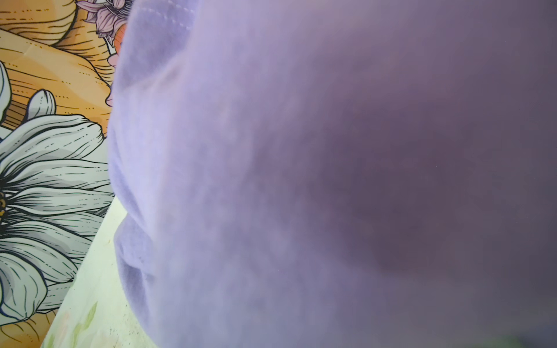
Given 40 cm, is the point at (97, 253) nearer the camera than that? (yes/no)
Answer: yes
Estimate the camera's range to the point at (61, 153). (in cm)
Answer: 28.0 cm
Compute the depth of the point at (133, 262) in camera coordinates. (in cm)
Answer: 12.4 cm
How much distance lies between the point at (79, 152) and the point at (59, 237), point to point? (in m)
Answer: 0.129 m
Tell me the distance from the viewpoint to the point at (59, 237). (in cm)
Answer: 30.2 cm
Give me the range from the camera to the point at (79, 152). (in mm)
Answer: 293 mm
